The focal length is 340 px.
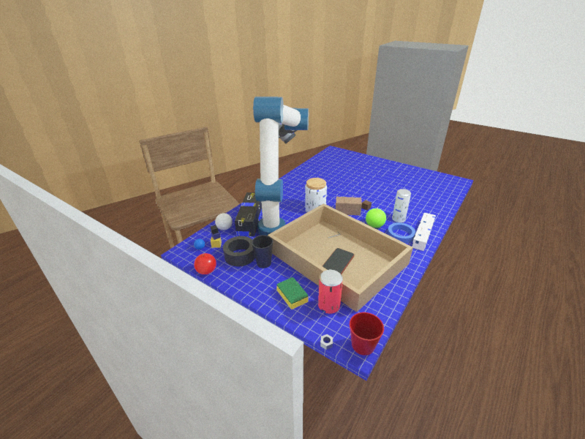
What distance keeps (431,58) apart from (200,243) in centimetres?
225.1

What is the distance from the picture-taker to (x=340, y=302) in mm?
1005

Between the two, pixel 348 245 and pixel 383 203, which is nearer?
pixel 348 245

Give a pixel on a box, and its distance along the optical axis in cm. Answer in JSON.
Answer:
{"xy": [423, 231], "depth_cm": 126.3}

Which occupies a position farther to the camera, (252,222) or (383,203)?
(383,203)

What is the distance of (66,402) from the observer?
5.154ft

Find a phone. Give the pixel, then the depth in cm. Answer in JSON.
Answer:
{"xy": [338, 260], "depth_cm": 117.8}

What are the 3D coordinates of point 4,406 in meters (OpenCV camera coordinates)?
(-1.332, 0.865, 1.561)

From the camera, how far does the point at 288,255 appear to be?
1.156 meters

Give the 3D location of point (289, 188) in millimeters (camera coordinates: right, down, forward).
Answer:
(-12, -151, 1632)

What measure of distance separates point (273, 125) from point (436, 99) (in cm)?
196.9

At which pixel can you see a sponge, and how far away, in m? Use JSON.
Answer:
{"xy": [292, 293], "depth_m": 1.032}

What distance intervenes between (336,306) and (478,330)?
1.311m

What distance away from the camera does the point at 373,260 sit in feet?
3.898

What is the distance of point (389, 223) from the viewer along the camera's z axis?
4.525ft

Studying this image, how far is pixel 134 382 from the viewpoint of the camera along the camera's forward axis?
915 mm

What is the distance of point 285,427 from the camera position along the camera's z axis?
1.424 feet

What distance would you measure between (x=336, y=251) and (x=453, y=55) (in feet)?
6.586

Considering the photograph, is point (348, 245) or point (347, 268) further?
point (348, 245)

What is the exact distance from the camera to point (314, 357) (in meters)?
1.746

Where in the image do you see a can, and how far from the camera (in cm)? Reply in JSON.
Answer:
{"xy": [330, 291], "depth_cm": 94.5}
